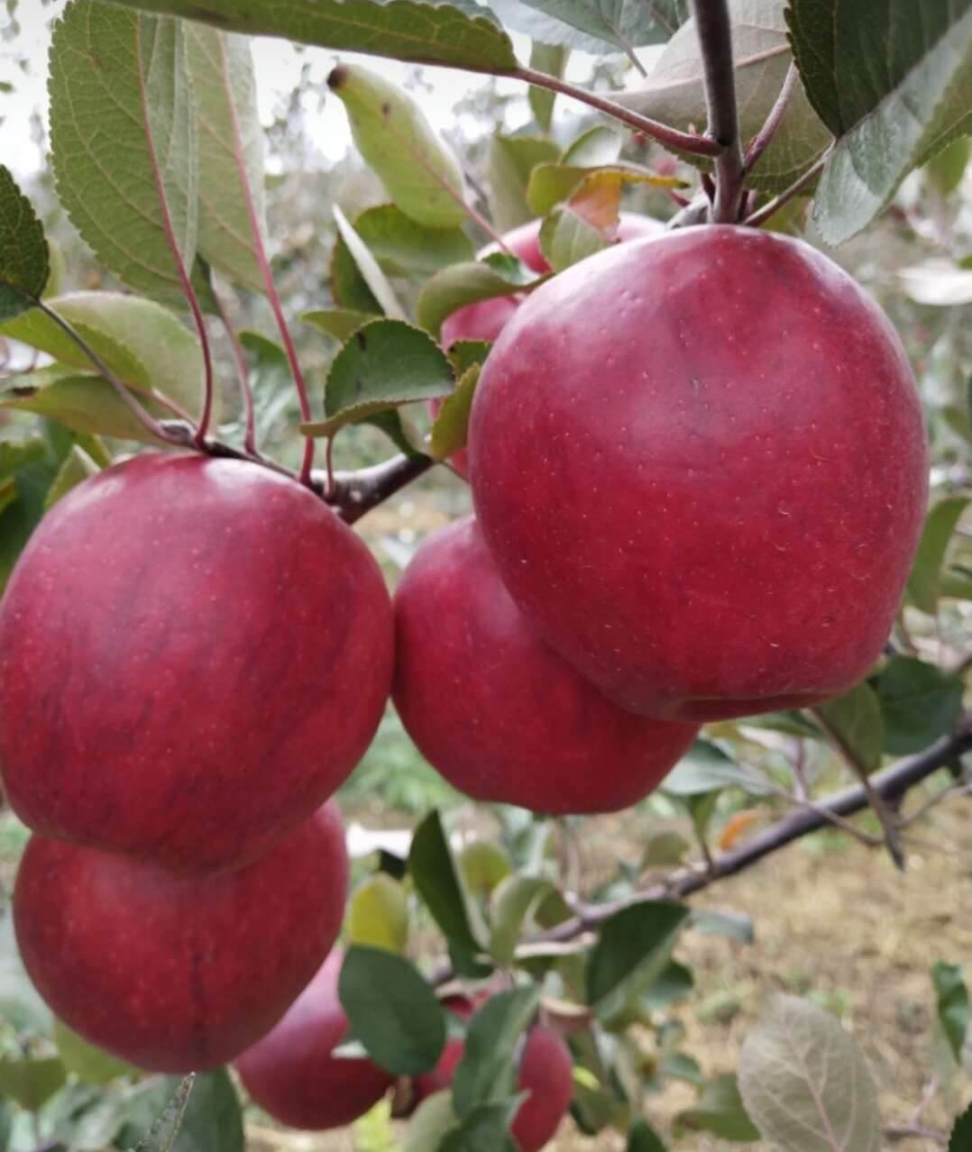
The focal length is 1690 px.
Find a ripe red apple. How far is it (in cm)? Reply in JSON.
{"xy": [702, 471], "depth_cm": 26.9}
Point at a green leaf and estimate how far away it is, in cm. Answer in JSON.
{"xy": [228, 153], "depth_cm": 36.7}
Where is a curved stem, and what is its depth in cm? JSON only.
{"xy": [622, 115], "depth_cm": 27.0}
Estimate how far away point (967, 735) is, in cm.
48.6
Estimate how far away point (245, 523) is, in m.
0.32
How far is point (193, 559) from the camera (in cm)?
31.2
